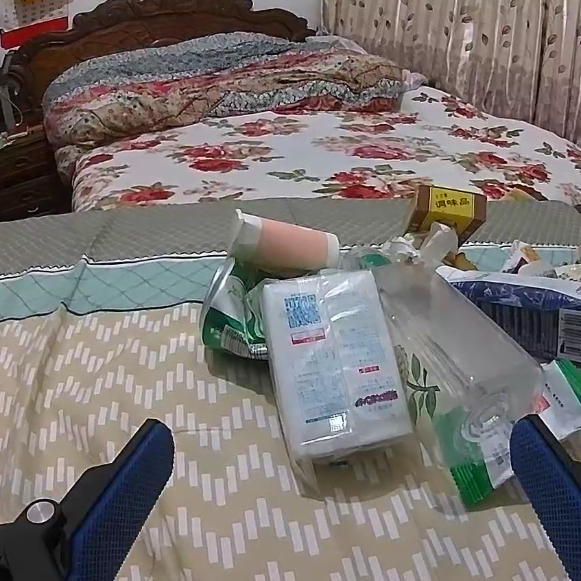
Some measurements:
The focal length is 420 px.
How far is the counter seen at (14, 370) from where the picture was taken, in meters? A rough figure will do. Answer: 0.23 meters
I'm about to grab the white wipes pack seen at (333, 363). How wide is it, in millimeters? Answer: 63 millimeters
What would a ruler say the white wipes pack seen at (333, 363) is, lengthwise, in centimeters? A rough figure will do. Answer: 9 centimeters
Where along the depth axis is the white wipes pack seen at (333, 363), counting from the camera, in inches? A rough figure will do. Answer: 8 inches
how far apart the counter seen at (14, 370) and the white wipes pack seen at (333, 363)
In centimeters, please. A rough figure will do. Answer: 23 centimeters
